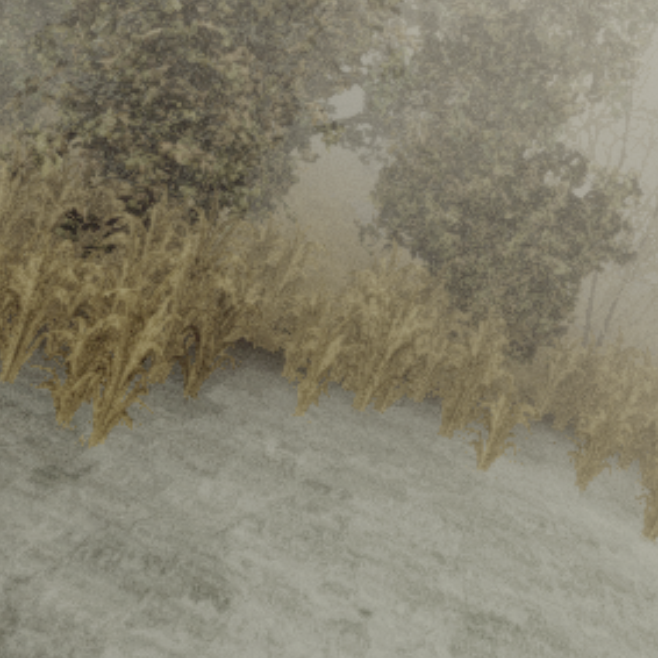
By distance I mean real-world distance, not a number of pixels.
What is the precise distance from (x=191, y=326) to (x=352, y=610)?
3.49 meters

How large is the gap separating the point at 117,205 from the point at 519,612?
23.4 ft

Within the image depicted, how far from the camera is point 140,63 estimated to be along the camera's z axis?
352 inches

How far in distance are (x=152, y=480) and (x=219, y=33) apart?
561cm

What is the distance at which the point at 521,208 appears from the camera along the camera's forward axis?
41.9 feet

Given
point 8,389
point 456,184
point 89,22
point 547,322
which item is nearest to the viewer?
point 8,389

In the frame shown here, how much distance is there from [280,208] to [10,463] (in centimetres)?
1373

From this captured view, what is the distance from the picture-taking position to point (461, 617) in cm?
742

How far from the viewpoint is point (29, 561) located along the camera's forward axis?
6015 mm

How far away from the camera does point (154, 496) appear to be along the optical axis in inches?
286

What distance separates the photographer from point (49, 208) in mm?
9830

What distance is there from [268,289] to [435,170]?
3.88 metres

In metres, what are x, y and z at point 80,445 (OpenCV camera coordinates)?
(-2.32, 1.01, 7.51)

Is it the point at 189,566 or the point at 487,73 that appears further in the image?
the point at 487,73

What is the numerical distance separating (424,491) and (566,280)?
552 cm

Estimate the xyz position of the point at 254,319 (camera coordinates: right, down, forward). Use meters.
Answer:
(-1.07, -0.22, 11.21)

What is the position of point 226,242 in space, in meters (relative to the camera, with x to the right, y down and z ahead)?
(-1.39, -1.25, 10.32)

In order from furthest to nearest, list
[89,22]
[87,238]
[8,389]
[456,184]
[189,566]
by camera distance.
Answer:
[456,184]
[87,238]
[89,22]
[8,389]
[189,566]

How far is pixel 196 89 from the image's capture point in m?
9.61

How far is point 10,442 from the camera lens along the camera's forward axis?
7.15 meters

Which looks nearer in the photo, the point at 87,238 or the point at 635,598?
the point at 635,598

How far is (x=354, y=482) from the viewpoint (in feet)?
29.1
